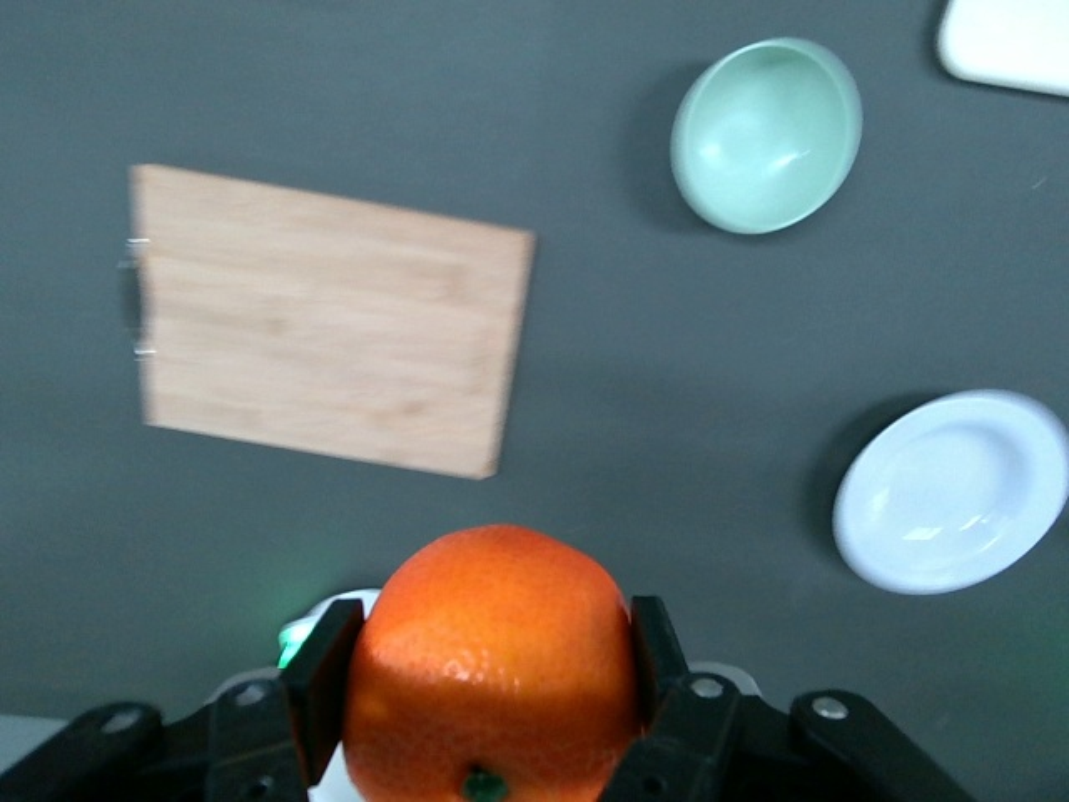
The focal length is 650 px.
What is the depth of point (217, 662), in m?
0.736
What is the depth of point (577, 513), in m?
0.663
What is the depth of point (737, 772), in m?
0.101
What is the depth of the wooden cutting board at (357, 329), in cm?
58.1
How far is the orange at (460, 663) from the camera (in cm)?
13.6
